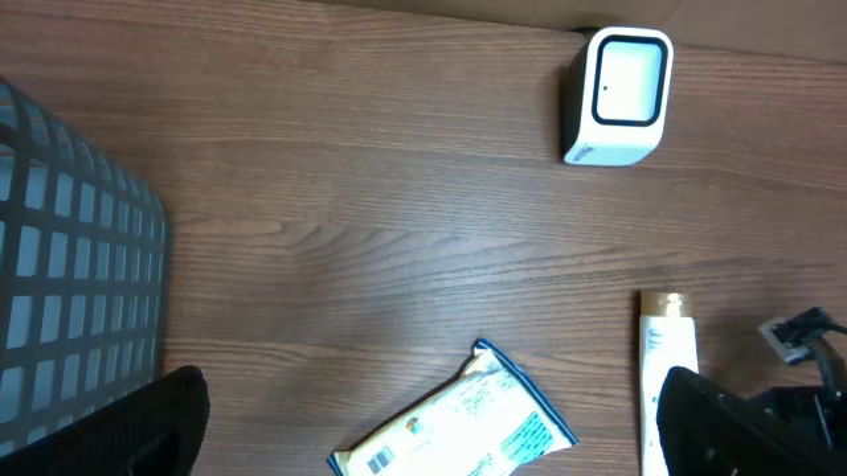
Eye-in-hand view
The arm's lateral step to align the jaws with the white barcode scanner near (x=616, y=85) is 185 mm right.
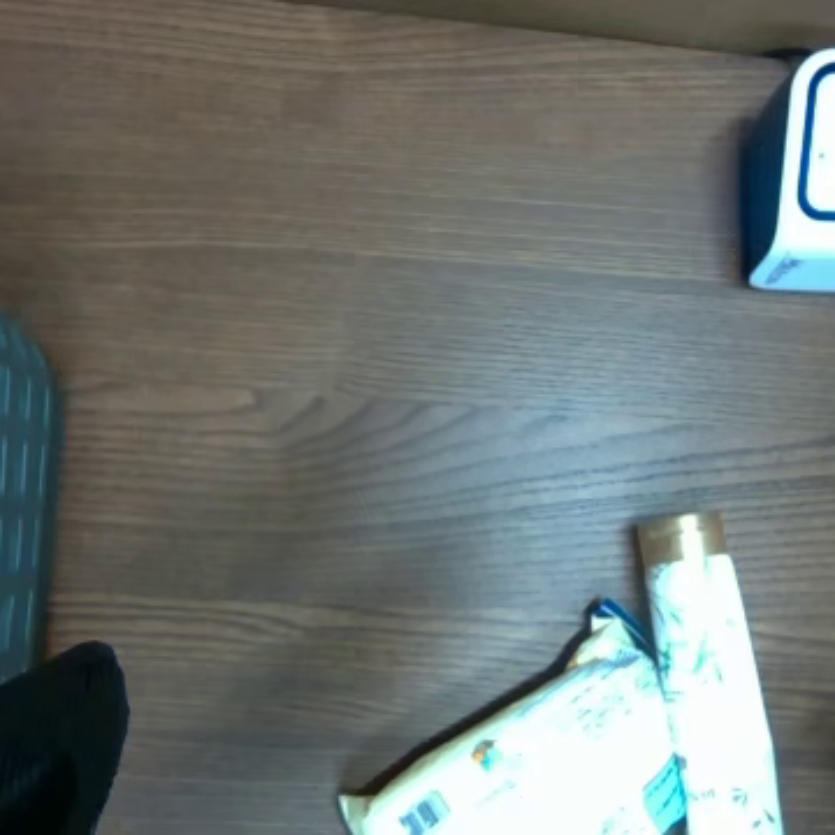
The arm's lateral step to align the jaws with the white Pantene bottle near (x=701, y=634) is 105 mm right.
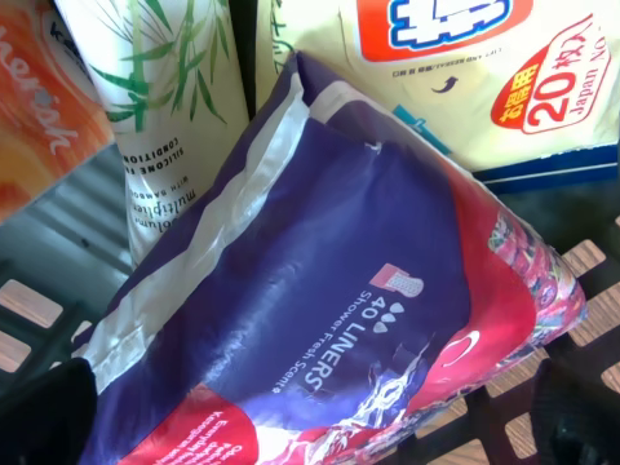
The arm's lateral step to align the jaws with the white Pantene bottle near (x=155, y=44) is 39 mm left.
